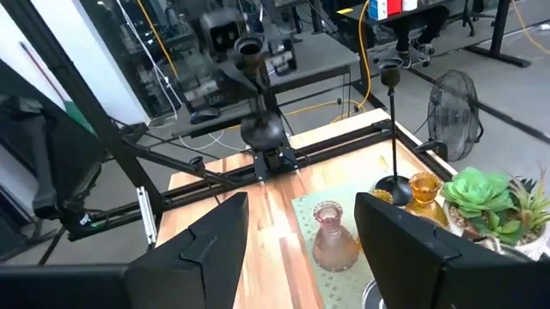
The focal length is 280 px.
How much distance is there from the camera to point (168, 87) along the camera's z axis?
13.044 feet

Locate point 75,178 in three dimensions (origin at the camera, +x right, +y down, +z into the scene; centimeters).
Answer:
(-226.7, 25.3, 307.0)

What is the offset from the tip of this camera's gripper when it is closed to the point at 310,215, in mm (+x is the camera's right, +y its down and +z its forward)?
(46, 87, 385)

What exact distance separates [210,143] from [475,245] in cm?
295.6

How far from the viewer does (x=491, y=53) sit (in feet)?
9.830

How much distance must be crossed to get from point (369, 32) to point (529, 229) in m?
3.142

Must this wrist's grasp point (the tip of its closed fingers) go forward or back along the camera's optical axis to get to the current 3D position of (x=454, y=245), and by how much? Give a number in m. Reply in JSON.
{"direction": "back", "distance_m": 0.045}

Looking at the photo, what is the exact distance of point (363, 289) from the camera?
0.367m

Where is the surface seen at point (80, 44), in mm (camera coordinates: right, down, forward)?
(-2324, -1305, 3227)

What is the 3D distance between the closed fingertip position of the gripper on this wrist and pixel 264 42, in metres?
0.350

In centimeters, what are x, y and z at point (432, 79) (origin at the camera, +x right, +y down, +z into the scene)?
(161.7, -79.9, 290.0)

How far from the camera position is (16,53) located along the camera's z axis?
3065 mm

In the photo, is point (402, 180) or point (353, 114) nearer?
point (402, 180)

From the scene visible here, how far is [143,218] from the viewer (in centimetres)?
76.2

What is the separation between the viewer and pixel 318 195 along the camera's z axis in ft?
1.739

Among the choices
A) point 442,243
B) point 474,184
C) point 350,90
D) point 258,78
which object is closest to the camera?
point 442,243

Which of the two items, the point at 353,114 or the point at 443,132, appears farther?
the point at 353,114

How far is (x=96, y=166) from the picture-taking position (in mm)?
3457

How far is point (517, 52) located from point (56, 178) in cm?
401.5

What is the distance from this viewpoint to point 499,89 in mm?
2494

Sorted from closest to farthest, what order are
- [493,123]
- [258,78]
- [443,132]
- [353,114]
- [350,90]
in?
[258,78], [443,132], [493,123], [353,114], [350,90]

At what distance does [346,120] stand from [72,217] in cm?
91.9

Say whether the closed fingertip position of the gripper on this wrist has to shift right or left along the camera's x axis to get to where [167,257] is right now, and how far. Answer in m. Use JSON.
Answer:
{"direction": "left", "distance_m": 0.034}

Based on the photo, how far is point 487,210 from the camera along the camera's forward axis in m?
0.401

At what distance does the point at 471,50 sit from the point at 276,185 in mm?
3625

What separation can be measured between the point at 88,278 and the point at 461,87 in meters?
2.149

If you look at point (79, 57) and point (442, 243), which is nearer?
point (442, 243)
